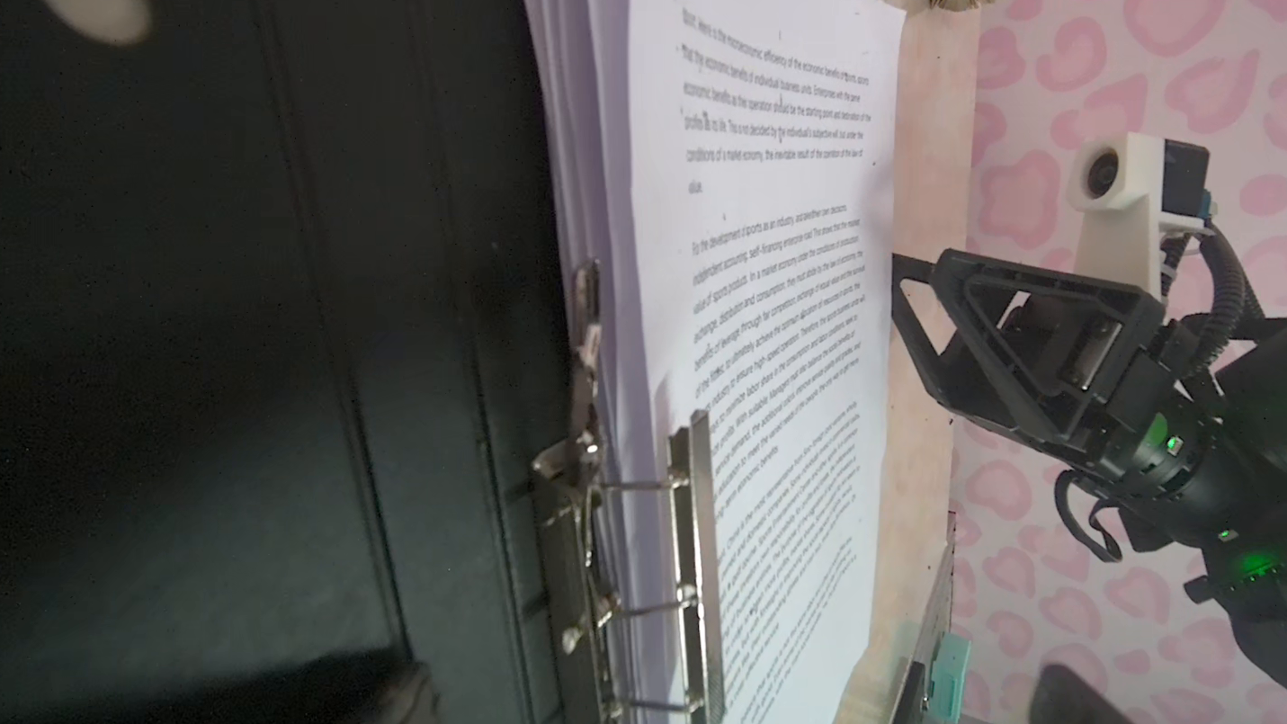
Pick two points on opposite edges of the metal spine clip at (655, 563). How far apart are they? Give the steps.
Physical size ≈ 3.7 cm
Opposite edges: (544, 571), (717, 559)
Size in pixels = √((717 - 544)² + (571 - 559)²) = 173 px
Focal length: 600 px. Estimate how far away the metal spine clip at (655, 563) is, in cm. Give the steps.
Depth = focal length · physical size / size in pixels = 600 · 3.7 / 173 = 12.8 cm
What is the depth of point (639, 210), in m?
0.127
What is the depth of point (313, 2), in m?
0.075
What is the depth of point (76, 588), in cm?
6.2
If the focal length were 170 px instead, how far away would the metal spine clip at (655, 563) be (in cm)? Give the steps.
Depth = focal length · physical size / size in pixels = 170 · 3.7 / 173 = 3.6 cm
